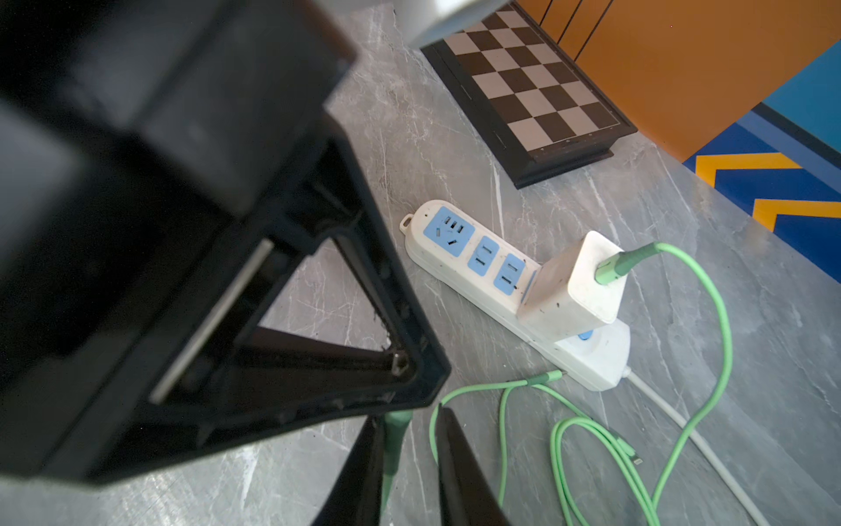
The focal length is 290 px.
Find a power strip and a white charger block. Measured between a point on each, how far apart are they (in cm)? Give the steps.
Power strip: pixel (451, 245), depth ~ 23.3 cm
White charger block: pixel (567, 305), depth ~ 17.3 cm
Offset in the image plane ~ 7.0 cm
Depth offset = 23.3 - 17.3 = 6.0 cm
Total distance = sqrt(offset in the image plane**2 + depth offset**2) = sqrt(7.0**2 + 6.0**2) = 9.2 cm
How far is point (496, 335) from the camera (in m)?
0.239
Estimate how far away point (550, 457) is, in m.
0.207
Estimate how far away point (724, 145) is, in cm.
37.2
